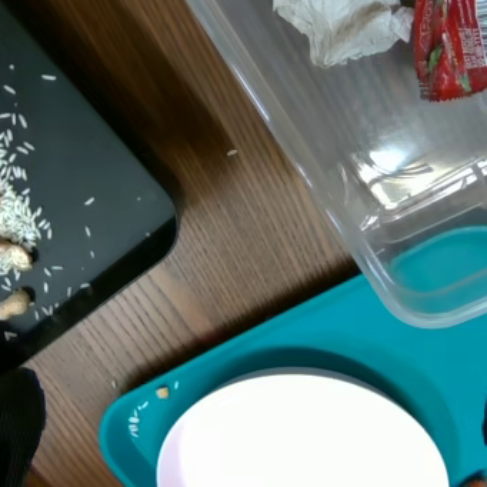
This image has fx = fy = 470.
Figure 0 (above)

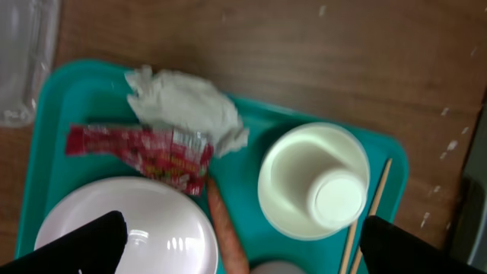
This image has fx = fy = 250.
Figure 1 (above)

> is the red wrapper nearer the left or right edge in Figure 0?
Right
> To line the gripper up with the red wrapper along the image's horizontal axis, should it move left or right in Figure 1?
Left
